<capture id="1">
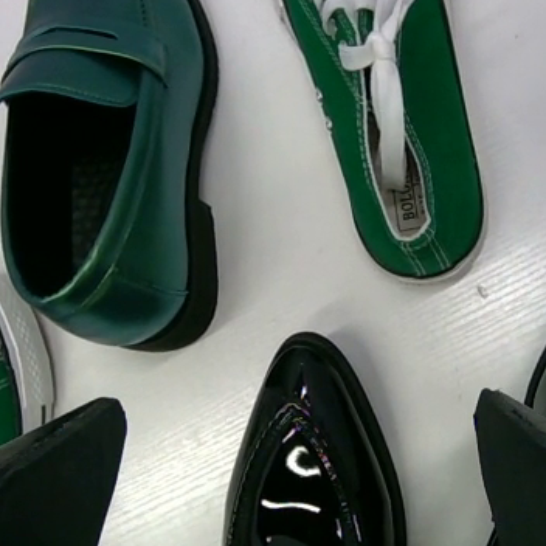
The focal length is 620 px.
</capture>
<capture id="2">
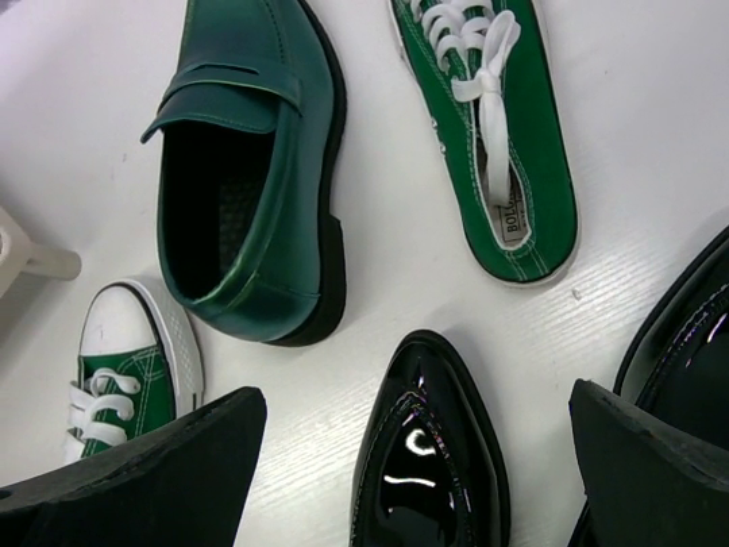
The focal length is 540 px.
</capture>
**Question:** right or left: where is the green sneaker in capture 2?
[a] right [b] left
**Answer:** a

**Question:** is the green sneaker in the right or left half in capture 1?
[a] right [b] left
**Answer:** a

